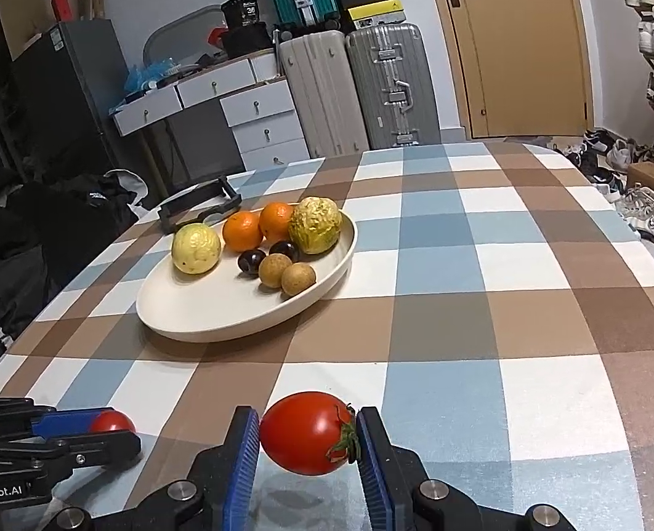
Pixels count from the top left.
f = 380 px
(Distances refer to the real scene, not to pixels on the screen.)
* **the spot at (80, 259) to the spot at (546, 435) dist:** 86 centimeters
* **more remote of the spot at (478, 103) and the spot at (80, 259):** the spot at (478, 103)
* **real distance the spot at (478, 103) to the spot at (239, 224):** 215 centimeters
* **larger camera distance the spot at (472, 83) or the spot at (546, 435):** the spot at (472, 83)
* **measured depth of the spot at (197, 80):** 164 centimeters
